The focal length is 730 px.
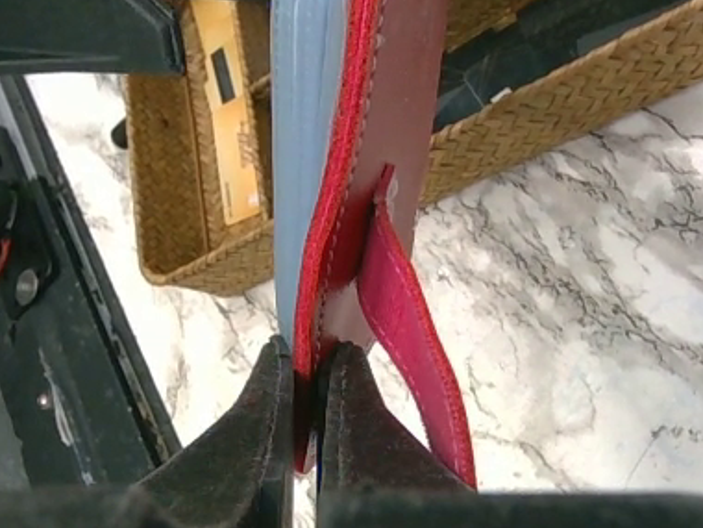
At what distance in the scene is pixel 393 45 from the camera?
0.105 metres

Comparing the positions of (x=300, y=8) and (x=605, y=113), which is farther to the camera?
(x=605, y=113)

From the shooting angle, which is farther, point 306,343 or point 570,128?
point 570,128

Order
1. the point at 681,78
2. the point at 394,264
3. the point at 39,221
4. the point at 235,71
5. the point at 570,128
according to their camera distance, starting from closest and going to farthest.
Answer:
1. the point at 394,264
2. the point at 681,78
3. the point at 570,128
4. the point at 235,71
5. the point at 39,221

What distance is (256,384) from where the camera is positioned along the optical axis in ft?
0.396

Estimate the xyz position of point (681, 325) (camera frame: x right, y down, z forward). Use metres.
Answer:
(0.145, 0.027, 0.317)

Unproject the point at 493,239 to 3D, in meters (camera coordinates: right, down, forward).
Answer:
(0.074, -0.013, 0.377)

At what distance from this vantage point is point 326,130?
100mm

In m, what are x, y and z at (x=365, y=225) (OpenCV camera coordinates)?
(0.002, -0.007, 0.123)

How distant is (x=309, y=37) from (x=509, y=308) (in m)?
0.288

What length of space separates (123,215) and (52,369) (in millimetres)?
137

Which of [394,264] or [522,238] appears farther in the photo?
[522,238]

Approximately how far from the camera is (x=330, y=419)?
0.102 meters

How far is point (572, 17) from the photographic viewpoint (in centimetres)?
36.7

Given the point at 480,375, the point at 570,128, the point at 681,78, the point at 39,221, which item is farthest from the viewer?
the point at 39,221

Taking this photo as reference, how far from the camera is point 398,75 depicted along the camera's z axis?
0.372 ft

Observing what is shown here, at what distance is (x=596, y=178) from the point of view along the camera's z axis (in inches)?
13.83

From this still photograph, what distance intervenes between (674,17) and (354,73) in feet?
0.770

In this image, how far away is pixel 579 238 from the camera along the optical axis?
35.1 centimetres

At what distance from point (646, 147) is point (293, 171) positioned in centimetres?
28.0

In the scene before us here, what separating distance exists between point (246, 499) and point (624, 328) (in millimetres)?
289

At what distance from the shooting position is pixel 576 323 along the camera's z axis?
0.344m
